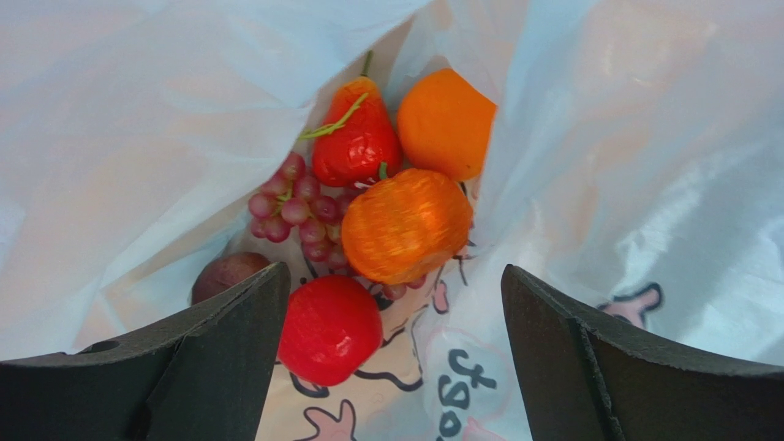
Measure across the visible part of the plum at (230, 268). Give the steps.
True size: about 5.1 cm
Endpoints: (191, 291), (258, 253)
Size in pixels = sqrt((258 - 191)^2 + (291 - 253)^2) = 77 px
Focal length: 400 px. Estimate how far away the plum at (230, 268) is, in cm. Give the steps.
Depth = focal length * true size / size in pixels = 400 * 5.1 / 77 = 26.5 cm
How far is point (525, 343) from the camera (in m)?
0.122
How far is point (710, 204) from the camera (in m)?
0.108
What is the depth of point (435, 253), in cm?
23.2
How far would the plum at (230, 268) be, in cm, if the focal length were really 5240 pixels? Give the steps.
Depth = focal length * true size / size in pixels = 5240 * 5.1 / 77 = 347.1 cm
